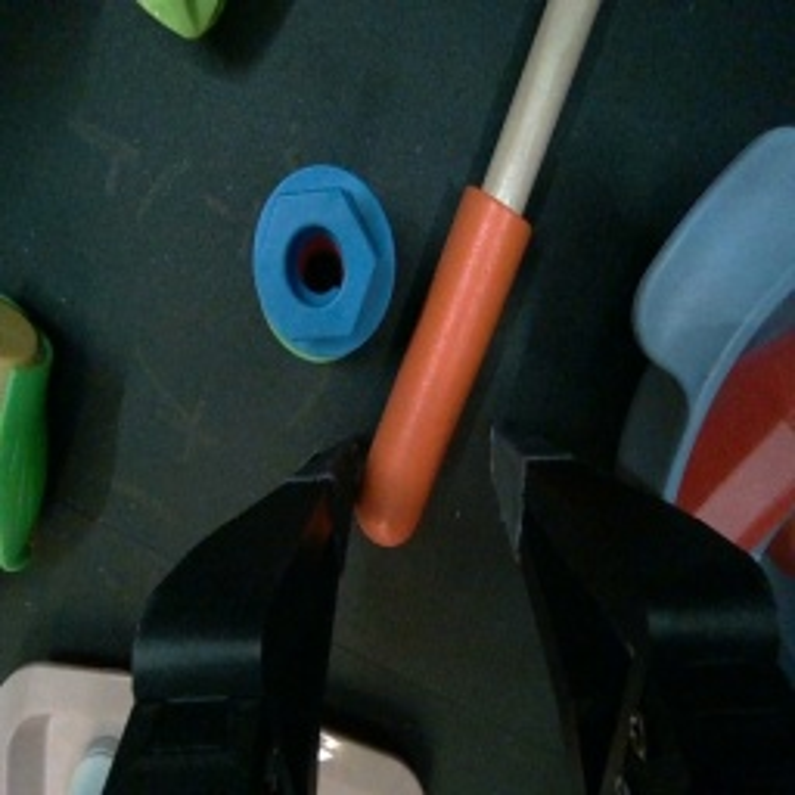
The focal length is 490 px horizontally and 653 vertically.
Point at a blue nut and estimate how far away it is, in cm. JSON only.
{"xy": [315, 262], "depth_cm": 13.0}
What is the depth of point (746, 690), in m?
0.068
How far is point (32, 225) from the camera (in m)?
0.152
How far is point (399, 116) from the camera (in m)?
0.144
